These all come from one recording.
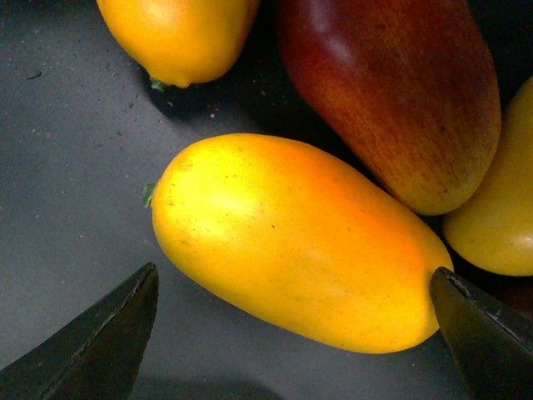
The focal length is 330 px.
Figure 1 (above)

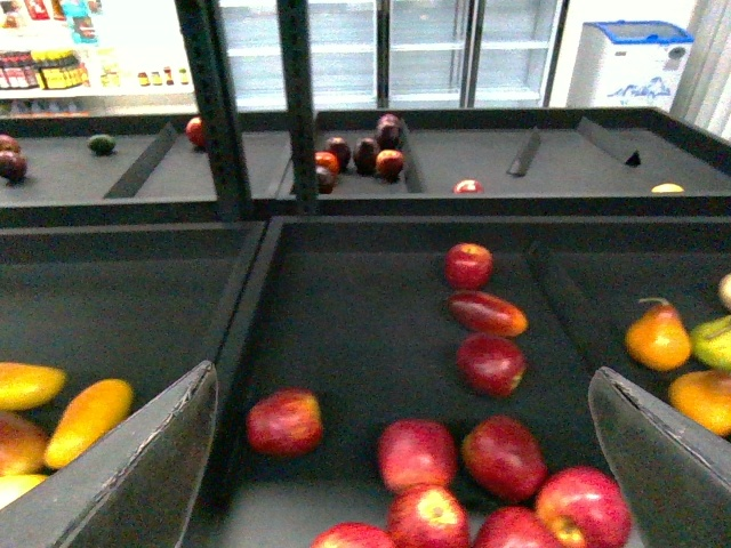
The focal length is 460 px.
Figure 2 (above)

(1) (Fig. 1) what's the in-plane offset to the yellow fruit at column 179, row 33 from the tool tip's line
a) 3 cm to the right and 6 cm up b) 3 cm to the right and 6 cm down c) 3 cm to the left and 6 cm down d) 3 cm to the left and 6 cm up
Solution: d)
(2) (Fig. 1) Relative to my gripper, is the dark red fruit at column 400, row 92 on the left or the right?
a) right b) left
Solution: a)
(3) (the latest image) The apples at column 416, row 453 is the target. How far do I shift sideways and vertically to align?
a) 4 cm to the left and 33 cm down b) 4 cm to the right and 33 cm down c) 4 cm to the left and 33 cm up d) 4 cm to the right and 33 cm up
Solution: b)
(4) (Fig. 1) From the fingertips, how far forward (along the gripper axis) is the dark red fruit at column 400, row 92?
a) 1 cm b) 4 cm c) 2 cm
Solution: c)
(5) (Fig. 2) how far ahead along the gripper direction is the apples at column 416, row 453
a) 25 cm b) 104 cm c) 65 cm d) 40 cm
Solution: a)
